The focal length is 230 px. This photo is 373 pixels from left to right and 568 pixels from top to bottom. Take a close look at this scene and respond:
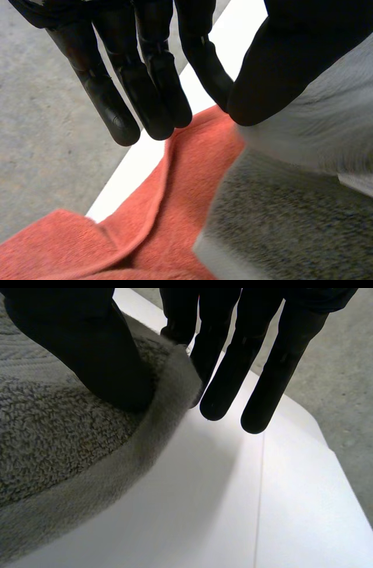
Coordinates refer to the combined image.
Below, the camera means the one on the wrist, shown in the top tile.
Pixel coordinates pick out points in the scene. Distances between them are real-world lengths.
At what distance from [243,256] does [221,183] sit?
0.050 m

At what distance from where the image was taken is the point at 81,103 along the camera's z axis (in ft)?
1.557

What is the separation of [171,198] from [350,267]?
0.156m

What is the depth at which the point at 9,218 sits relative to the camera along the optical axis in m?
0.423

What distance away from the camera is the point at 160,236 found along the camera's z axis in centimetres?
20.5

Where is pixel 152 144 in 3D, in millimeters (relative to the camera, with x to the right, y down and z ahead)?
(-62, 5, 414)

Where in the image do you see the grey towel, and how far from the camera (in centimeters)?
(303,210), 12.5 centimeters

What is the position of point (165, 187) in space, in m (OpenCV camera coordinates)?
(-0.023, 0.046, 0.237)

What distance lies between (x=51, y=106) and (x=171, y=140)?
319 mm

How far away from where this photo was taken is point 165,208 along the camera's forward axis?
0.225 meters

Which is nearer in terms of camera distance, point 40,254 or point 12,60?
point 40,254

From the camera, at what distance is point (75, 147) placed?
18.58 inches

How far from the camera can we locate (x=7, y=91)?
41.3cm

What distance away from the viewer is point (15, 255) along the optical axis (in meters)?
0.198

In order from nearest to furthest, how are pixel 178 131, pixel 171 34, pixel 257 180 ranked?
pixel 257 180 → pixel 178 131 → pixel 171 34

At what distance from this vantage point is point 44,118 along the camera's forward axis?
0.442 metres

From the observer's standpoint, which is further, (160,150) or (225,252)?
(160,150)

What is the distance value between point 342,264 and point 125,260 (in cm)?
16.1
